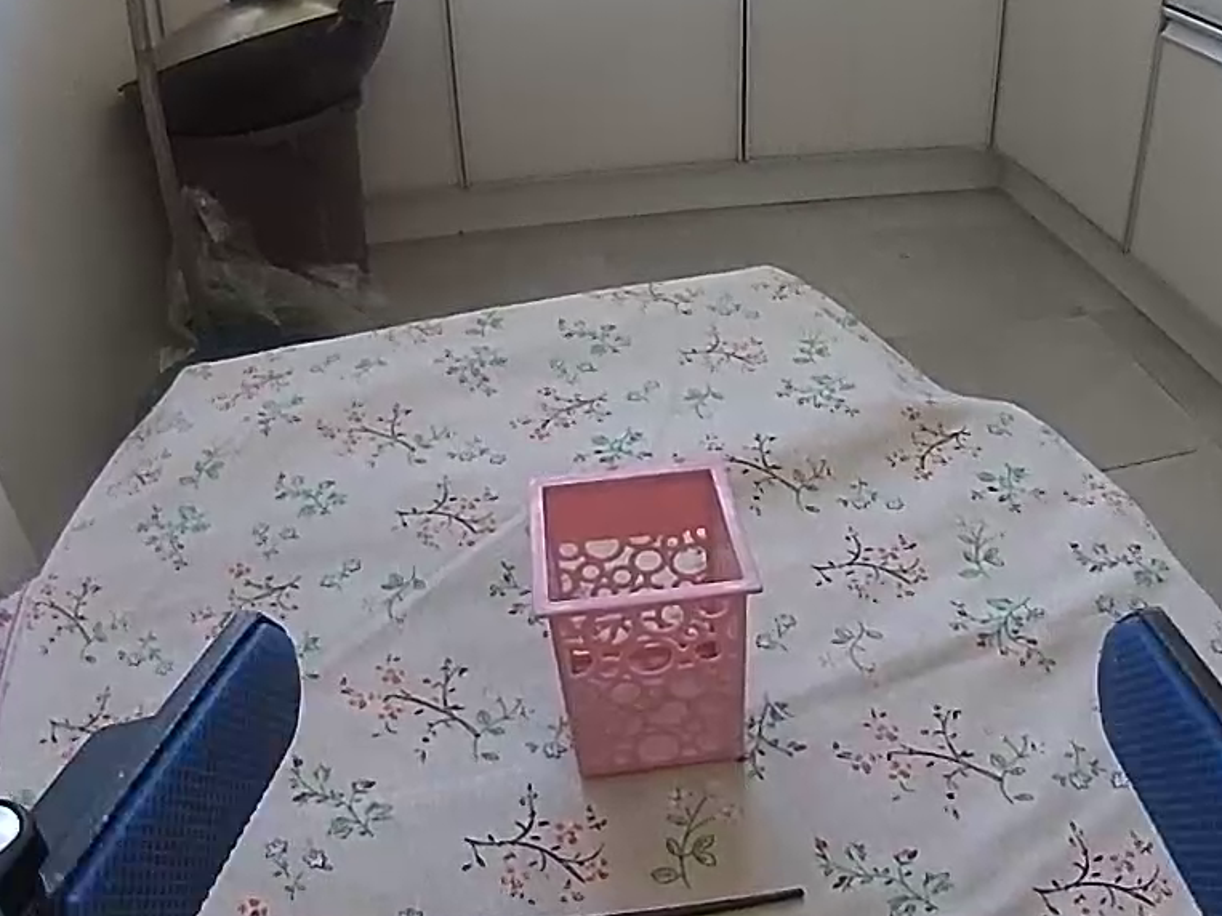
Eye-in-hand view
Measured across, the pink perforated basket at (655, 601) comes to 0.068 m.
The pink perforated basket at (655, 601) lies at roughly 0.318 m from the camera.
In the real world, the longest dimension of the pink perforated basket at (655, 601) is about 0.119 m.
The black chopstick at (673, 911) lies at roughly 0.315 m from the camera.
